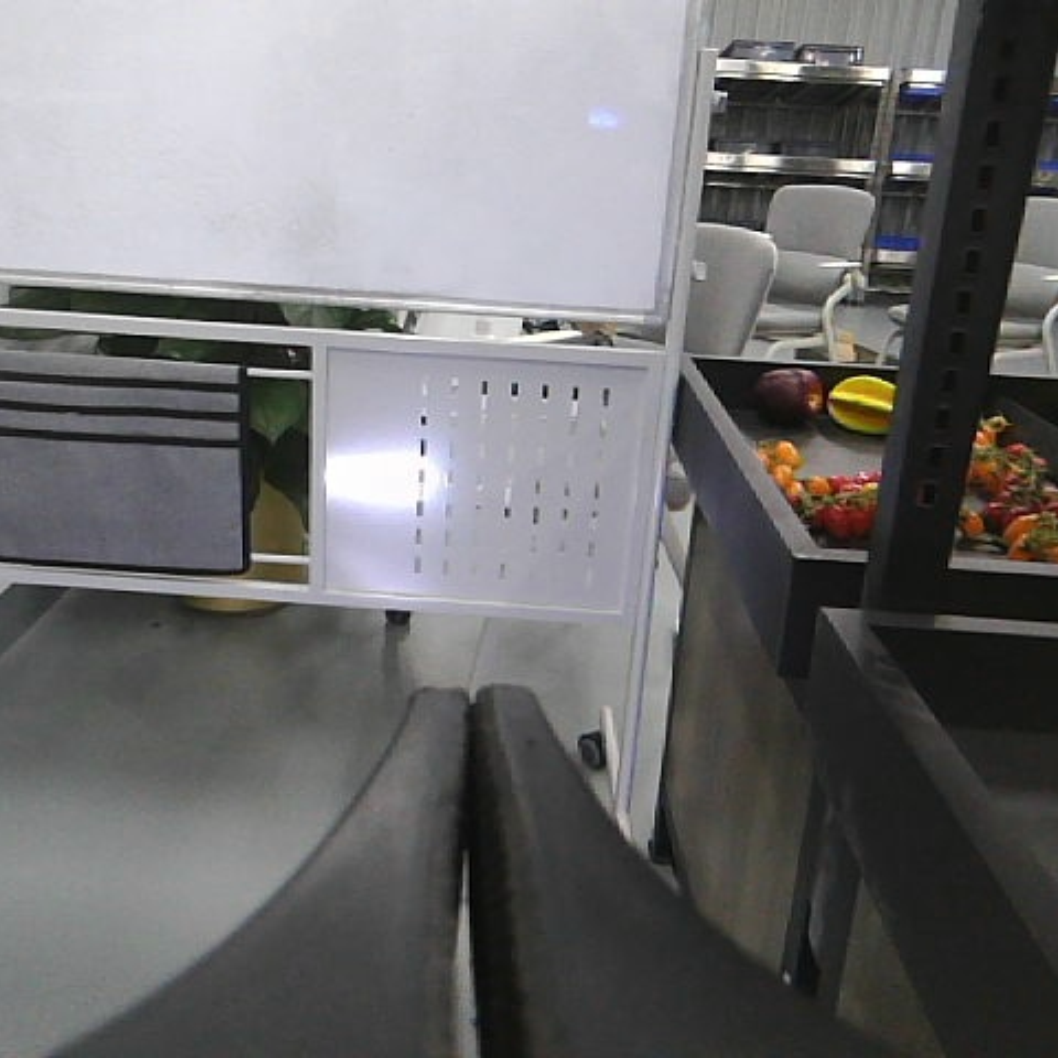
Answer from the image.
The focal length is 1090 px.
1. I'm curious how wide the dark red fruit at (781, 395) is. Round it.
9 centimetres.
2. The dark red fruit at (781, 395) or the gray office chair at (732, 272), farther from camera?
The gray office chair.
